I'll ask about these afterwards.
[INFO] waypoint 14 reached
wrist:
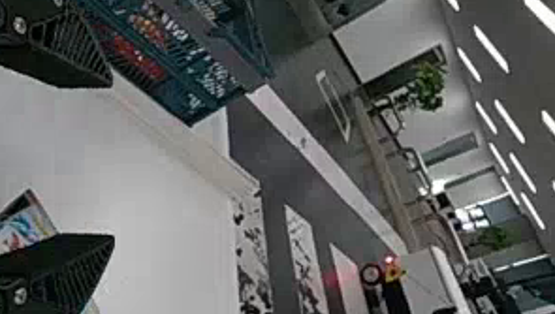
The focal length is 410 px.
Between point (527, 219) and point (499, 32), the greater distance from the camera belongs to point (527, 219).
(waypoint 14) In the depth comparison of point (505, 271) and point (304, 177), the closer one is point (304, 177).
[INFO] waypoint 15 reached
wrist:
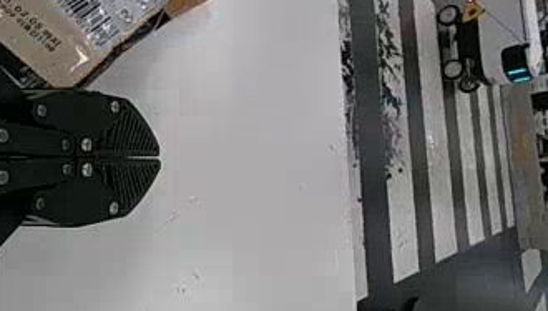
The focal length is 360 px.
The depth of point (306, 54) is 1.3ft.
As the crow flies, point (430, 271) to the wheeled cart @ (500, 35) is 6.6ft.
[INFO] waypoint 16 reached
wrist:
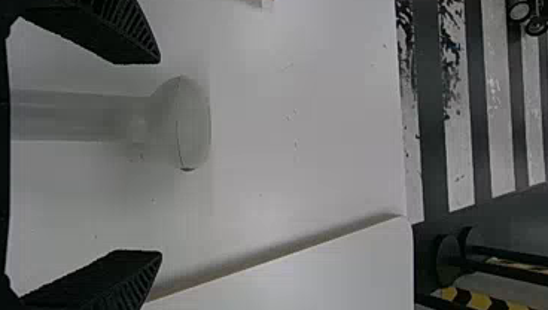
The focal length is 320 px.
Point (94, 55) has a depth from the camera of 0.8ft.
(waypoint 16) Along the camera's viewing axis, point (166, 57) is 0.9ft out.
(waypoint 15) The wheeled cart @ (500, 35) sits 9.8ft from the camera.
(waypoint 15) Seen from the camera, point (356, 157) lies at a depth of 6.4ft.
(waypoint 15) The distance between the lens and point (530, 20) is 9.6ft.
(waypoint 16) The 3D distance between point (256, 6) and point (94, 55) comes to 0.6ft.
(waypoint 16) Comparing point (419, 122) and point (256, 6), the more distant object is point (419, 122).
